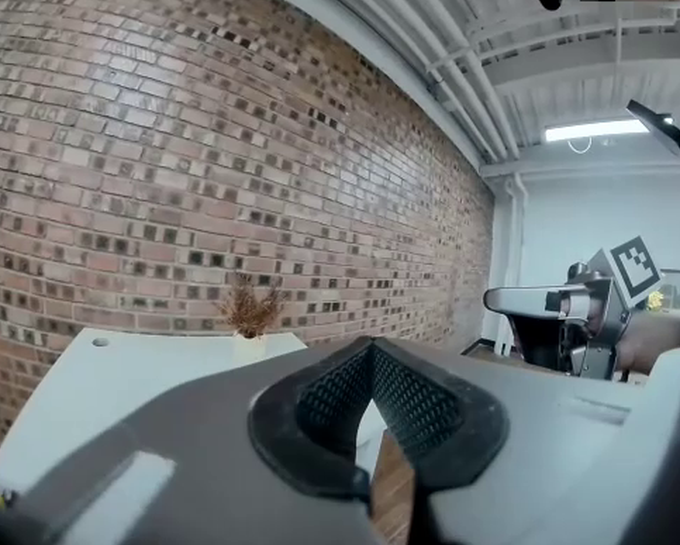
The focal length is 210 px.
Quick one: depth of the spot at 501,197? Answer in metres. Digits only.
2.50
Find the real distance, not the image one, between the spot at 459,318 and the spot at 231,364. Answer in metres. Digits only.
2.21
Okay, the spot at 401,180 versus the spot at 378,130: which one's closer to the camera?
spot at 378,130
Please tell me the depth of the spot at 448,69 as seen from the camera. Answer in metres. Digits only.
0.94
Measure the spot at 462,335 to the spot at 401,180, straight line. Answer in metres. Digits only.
1.97
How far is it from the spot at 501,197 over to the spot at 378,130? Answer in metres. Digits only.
2.64
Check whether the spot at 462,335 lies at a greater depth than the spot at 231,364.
yes
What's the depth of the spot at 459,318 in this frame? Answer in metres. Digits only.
2.11
